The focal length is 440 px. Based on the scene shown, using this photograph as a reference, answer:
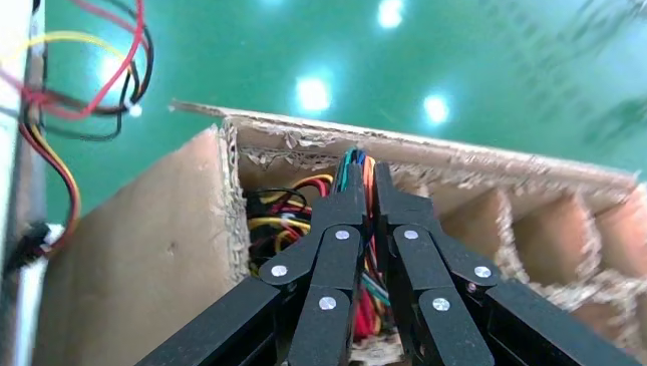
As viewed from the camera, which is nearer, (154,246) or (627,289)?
(154,246)

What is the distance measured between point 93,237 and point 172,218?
6.4 centimetres

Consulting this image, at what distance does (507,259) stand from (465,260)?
20.8 centimetres

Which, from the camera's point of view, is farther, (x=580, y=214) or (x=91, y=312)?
(x=580, y=214)

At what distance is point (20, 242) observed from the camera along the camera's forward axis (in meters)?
0.23

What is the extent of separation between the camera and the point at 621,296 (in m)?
0.33

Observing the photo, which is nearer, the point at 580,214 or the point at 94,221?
the point at 94,221

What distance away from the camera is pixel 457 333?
0.281 feet

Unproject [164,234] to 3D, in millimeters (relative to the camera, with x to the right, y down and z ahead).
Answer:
(-70, 22, 196)

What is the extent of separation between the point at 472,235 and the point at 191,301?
227 millimetres

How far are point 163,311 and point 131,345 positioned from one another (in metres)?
0.02

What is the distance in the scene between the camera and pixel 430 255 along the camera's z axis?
11.1 cm

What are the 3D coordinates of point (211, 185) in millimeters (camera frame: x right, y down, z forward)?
(-48, 1, 189)

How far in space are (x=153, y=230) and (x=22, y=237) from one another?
0.09 meters

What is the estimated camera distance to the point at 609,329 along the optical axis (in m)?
0.33

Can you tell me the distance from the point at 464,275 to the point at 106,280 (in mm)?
174

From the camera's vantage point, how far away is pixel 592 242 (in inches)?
13.74

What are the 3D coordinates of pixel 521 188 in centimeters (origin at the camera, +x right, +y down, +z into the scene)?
(15.7, 0.4, 33.7)

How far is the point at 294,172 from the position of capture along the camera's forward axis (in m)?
0.25

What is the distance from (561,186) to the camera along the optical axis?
1.184 ft

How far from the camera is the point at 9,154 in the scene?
188 millimetres
